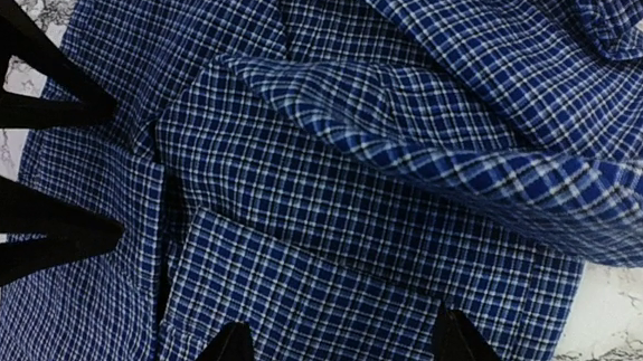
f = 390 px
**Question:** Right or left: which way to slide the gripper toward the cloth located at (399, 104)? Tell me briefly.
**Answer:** My answer: right.

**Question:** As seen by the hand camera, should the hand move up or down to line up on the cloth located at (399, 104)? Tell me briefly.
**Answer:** Up, as the camera sees it.

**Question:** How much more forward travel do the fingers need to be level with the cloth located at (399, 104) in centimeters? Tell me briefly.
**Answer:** 6.1 centimetres.

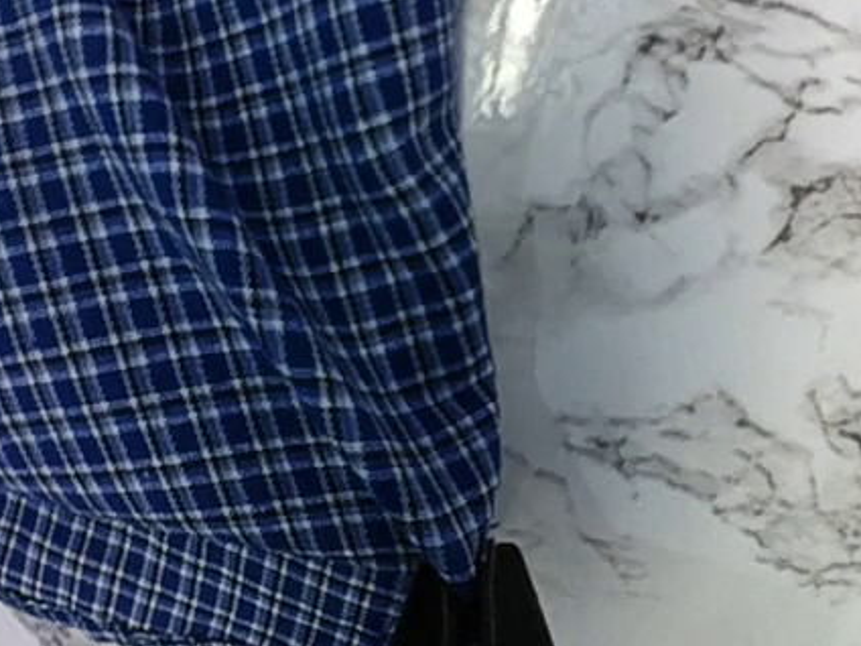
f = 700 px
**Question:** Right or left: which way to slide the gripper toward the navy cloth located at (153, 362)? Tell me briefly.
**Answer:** My answer: left.

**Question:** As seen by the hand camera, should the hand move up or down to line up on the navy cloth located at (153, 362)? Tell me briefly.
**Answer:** Up, as the camera sees it.

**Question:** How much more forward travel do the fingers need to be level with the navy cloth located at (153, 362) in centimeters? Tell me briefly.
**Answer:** 2.4 centimetres.

